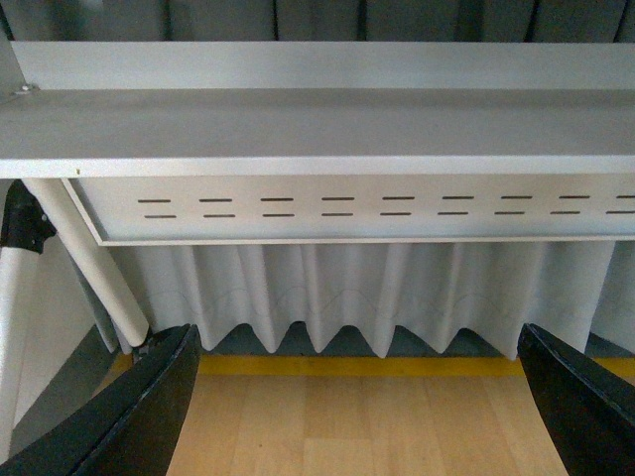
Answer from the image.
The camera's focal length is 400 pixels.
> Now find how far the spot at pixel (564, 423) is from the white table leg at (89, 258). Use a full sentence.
In the real scene, the white table leg at (89, 258) and the spot at pixel (564, 423) are separated by 64.9 cm, point to point.
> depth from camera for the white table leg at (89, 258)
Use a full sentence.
Measured from the camera, the white table leg at (89, 258) is 59.6 cm away.
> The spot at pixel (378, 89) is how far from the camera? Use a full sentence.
Along the camera's viewing axis, the spot at pixel (378, 89) is 54.8 cm out.
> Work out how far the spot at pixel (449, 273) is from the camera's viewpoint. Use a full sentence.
From where the picture was taken, the spot at pixel (449, 273) is about 74.5 cm away.
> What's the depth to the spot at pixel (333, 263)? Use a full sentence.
The distance between the lens and the spot at pixel (333, 263) is 76.4 cm.
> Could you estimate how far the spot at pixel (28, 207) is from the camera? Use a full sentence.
The distance from the camera to the spot at pixel (28, 207) is 53.0 cm.
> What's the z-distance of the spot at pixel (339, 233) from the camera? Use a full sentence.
By my estimate, the spot at pixel (339, 233) is 56.8 cm from the camera.
